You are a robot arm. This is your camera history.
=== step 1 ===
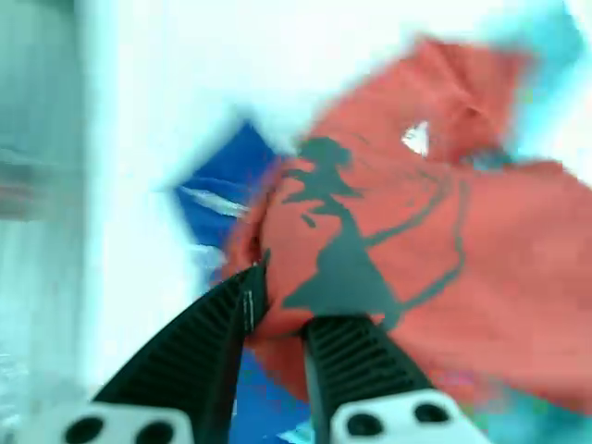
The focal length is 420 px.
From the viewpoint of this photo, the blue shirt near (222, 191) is 35.1 cm away.
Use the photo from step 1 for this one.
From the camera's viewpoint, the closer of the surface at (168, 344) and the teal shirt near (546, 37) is the surface at (168, 344).
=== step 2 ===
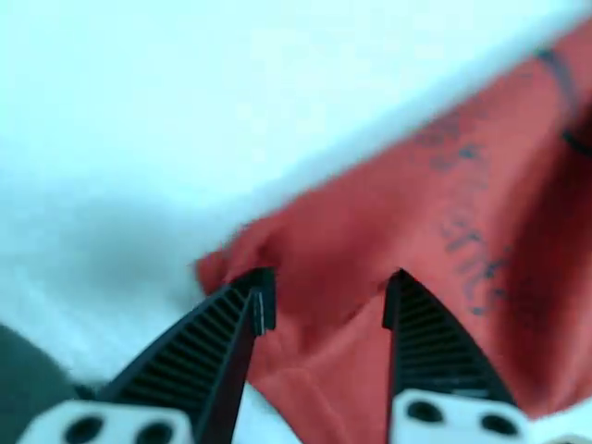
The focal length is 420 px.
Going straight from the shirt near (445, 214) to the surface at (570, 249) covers 4.3 cm.
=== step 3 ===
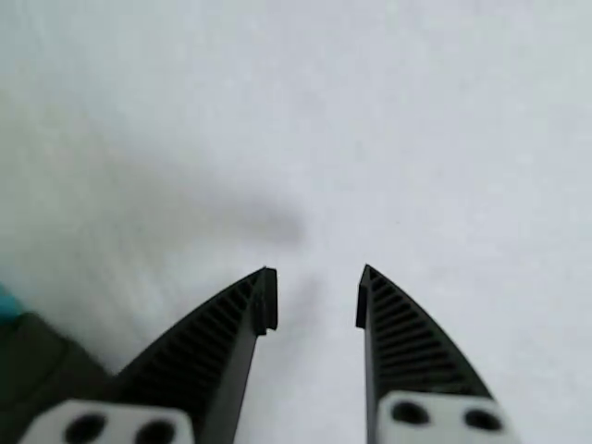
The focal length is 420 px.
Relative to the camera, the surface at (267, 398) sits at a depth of 16.8 cm.
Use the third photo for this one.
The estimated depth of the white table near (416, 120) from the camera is 12.4 cm.
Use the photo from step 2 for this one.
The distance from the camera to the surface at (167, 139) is 10.8 cm.
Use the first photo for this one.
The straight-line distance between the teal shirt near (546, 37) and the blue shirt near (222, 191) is 25.0 cm.
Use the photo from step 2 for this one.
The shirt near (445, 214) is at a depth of 12.9 cm.
